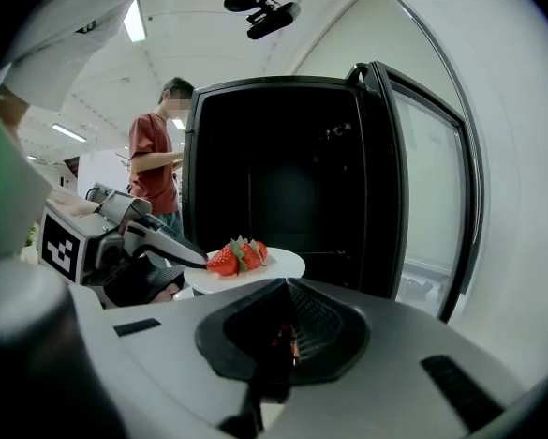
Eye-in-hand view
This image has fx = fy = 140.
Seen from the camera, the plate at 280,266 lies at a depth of 7.2 inches.
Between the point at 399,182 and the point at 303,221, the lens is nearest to the point at 399,182.
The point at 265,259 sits 7.7 inches from the camera.
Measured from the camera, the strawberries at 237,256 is 6.7 inches away.
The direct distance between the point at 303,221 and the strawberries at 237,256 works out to 15.9 inches.
